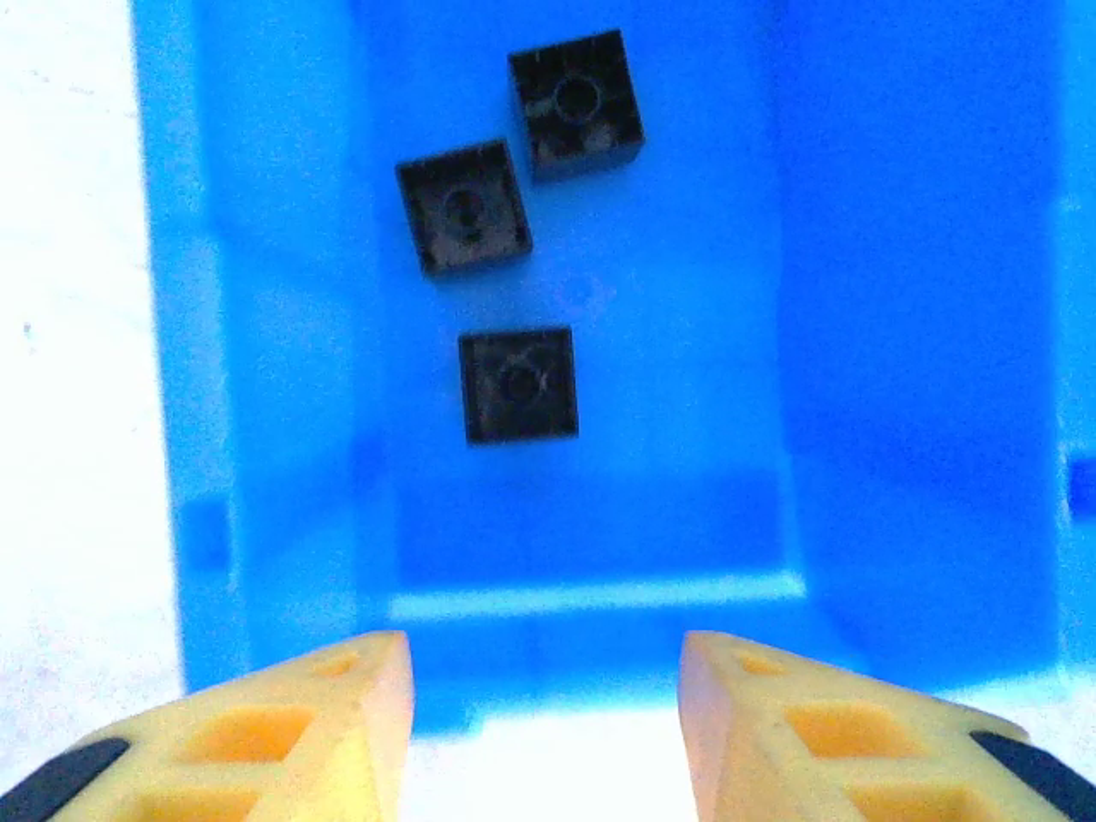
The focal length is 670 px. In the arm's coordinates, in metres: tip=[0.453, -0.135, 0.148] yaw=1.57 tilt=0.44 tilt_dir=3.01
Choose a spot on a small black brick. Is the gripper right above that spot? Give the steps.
Small black brick: at (463, 197)
Where the gripper would land: (518, 517)
Offset right in the image ~ -0.015 m
Offset up in the image ~ 0.095 m
Image right, in the arm's axes = (cos(yaw), sin(yaw)) = (cos(1.57), sin(1.57)) = (0.001, 1.000)
Image up, in the arm's axes = (-sin(yaw), cos(yaw)) = (-1.000, 0.001)
Move = offset right * image right + offset up * image up = -0.015 * (0.001, 1.000) + 0.095 * (-1.000, 0.001) = (-0.095, -0.015) m
Target = tip + move = (0.453, -0.135) + (-0.095, -0.015) = (0.358, -0.150) m
Length of the move = sqrt((-0.095)**2 + (-0.015)**2) = 0.096 m
Lined up (within 0.02 m)? 0.096 >= 0.02, so no
